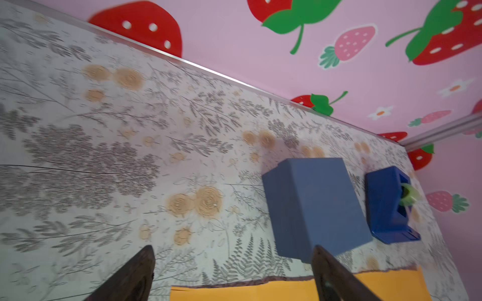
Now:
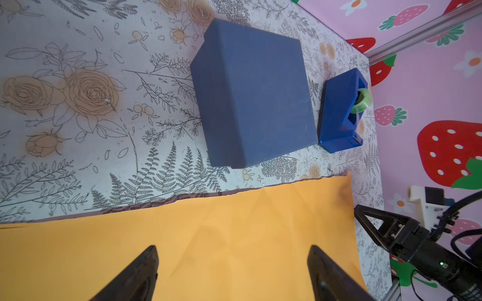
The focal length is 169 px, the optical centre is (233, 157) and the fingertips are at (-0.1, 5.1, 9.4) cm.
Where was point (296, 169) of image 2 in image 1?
[352, 260]
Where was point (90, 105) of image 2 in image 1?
[206, 208]
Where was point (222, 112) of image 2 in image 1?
[292, 216]
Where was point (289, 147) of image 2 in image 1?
[349, 245]
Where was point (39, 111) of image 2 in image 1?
[183, 214]
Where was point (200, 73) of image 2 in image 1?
[273, 186]
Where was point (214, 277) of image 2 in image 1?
out of view
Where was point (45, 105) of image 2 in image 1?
[186, 211]
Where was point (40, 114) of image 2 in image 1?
[183, 216]
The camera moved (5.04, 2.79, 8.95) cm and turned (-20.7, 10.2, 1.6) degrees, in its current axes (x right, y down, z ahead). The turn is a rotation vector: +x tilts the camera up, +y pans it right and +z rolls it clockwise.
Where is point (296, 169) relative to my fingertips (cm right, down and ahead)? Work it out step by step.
Same point in image 1: (352, 260)
Lens distortion: small, but non-square pixels can throw off triangulation
Depth by eye ≈ 31.7 cm
Right of the camera ≈ 11.7 cm
Down from the camera ≈ 2.0 cm
From the fingertips = (right, down, depth) − fingertips = (11.7, 2.0, 31.7) − (-0.1, 5.1, 9.4) = (11.8, -3.1, 22.3) cm
Between the fingers? no
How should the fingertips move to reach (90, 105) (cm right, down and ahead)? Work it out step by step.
Same point in image 1: (206, 208)
Lens distortion: small
Without the rotation = (206, 208) rotated by (20.7, -10.2, -1.6) degrees = (176, 147)
Shift in x = 176 − 90 = 86 px
Pixels from centre = 176 − 233 = -57 px
Depth = (focal length × move right − pixels from centre × move ahead) / shift = (169 × 5.04 − (-57) × 8.95) / 86 = (851.76 − (-510.15)) / 86 = 1361.91 / 86 = 15.8 cm
Right of the camera ≈ -13.5 cm
Down from the camera ≈ -4.7 cm
From the fingertips = (right, down, depth) − fingertips = (-13.5, -4.7, 15.8) − (-0.1, 5.1, 9.4) = (-13.4, -9.8, 6.4) cm
Between the fingers? no
